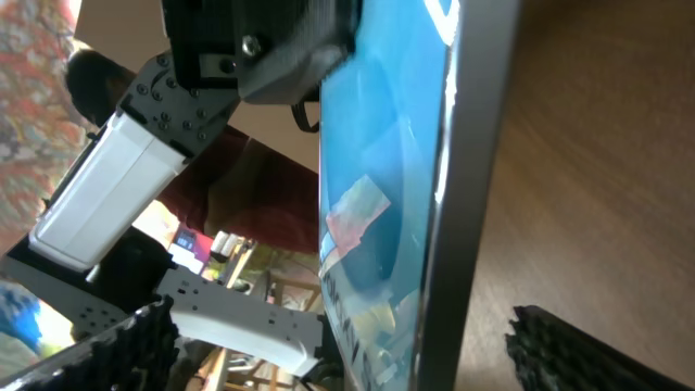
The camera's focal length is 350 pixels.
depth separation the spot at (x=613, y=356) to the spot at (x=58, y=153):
219.0 centimeters.
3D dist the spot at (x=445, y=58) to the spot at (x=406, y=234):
2.5 centimeters.
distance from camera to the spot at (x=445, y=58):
4.2 centimeters.
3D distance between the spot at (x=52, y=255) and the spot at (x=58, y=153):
254.5 centimeters.
